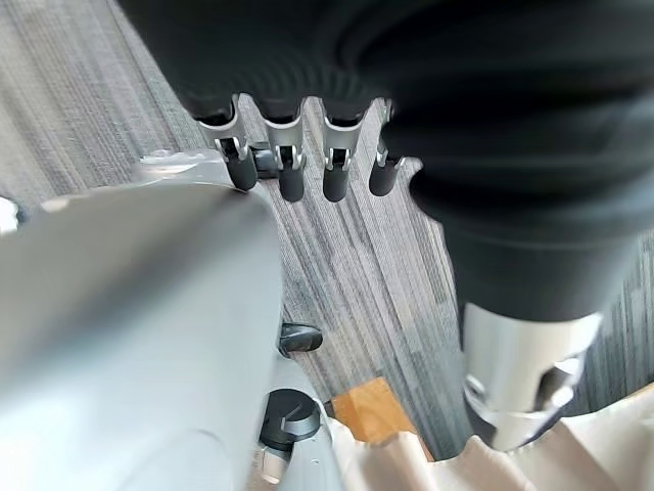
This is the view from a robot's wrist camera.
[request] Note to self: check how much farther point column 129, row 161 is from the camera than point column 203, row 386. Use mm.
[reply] 453 mm
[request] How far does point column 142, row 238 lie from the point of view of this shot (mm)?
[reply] 117 mm
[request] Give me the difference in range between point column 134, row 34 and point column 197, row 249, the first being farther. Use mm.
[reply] 377 mm
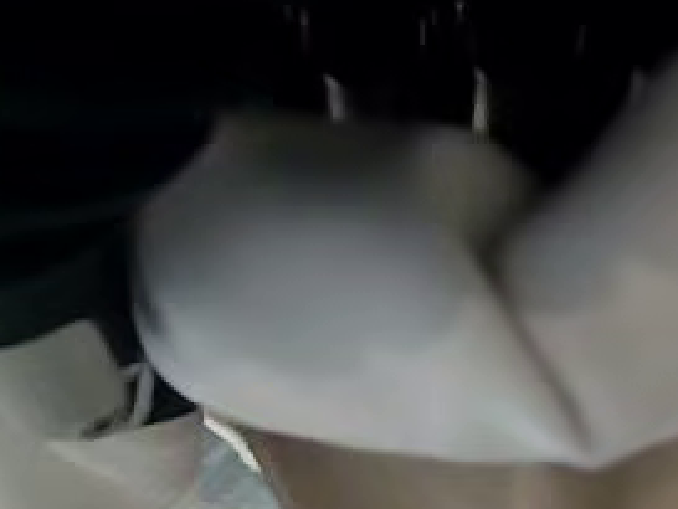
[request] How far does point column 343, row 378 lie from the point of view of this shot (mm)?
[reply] 81 mm
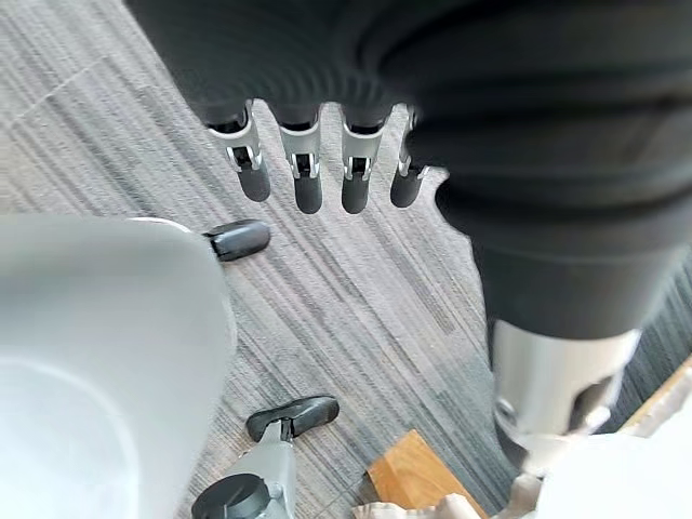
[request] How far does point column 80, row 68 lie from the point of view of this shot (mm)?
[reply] 531 mm
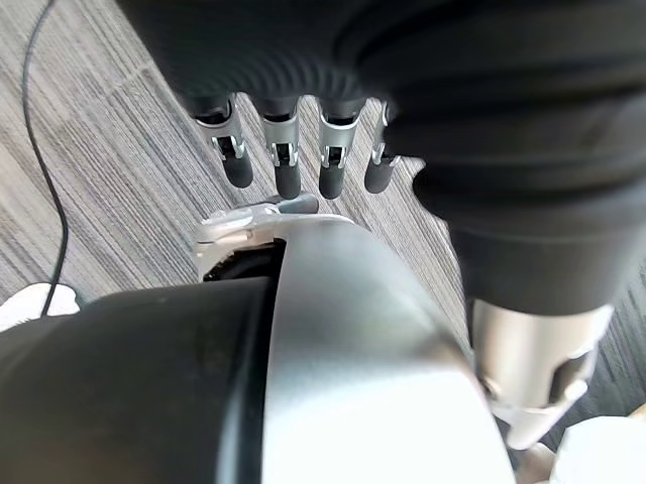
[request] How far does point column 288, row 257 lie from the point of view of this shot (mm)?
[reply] 98 mm
